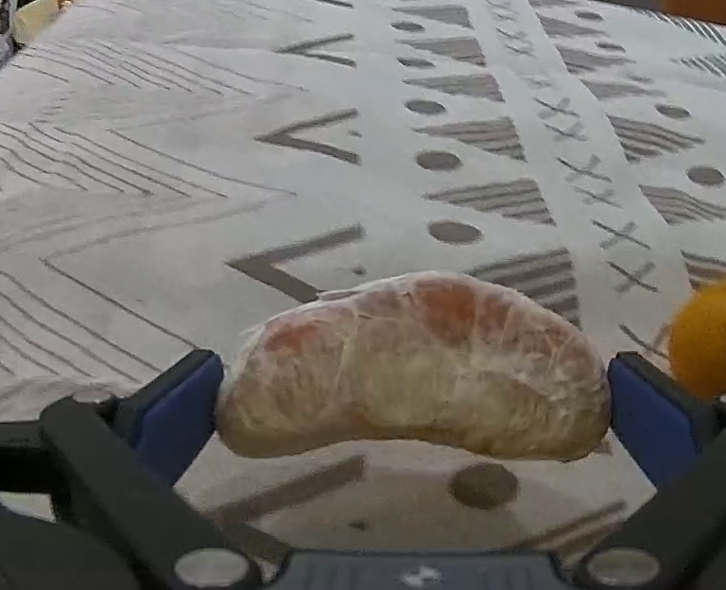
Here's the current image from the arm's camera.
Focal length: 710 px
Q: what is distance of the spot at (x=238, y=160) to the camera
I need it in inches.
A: Approx. 10.8 in
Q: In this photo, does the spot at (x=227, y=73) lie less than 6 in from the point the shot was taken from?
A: No
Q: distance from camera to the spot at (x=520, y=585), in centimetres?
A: Approx. 6.0 cm
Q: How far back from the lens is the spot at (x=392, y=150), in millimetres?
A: Approx. 285 mm
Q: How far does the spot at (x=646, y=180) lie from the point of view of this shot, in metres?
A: Approx. 0.287 m
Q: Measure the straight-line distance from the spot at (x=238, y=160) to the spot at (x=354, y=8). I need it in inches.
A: Approx. 7.0 in
